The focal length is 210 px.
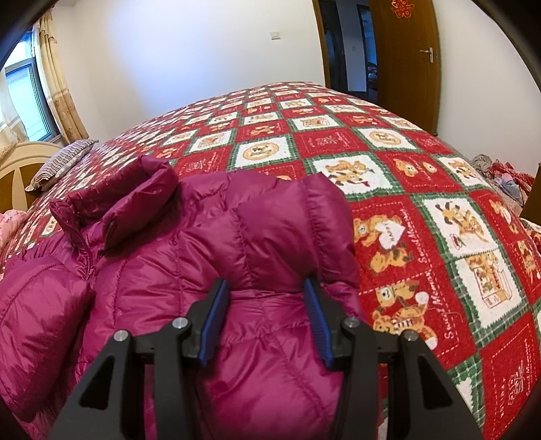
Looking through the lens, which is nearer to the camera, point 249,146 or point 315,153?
point 315,153

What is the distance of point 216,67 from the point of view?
141.4 centimetres

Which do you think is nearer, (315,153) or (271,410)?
(271,410)

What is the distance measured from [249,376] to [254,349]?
14mm

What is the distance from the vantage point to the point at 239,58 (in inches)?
54.68

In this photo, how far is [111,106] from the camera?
1.366 meters

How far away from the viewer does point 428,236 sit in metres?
0.129

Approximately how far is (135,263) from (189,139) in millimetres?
353

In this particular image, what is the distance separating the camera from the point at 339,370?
0.206 feet

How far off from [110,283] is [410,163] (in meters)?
0.332

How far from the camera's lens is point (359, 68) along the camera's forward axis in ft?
8.556

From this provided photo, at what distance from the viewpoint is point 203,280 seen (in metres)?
0.116

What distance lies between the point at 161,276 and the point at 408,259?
16.8 centimetres

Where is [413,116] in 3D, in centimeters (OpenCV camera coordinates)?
(151.1, -117.2, 147.5)

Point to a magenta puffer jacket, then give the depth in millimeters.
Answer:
(210,271), 118 millimeters

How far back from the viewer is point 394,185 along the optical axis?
0.588ft

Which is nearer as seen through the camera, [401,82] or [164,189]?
[164,189]

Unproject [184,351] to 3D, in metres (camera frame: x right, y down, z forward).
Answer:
(-0.029, 0.044, 0.063)

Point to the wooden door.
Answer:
(406, 58)

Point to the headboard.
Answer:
(20, 162)

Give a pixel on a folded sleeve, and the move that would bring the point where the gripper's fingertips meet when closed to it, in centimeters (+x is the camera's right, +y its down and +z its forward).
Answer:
(298,230), offset (1.7, -3.7, -1.7)
